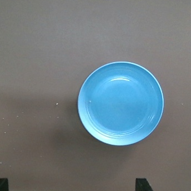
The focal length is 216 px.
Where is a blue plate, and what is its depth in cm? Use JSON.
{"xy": [120, 102], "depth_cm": 51.5}
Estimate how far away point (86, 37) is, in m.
0.498
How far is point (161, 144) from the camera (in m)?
0.539
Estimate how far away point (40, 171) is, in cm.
55.4
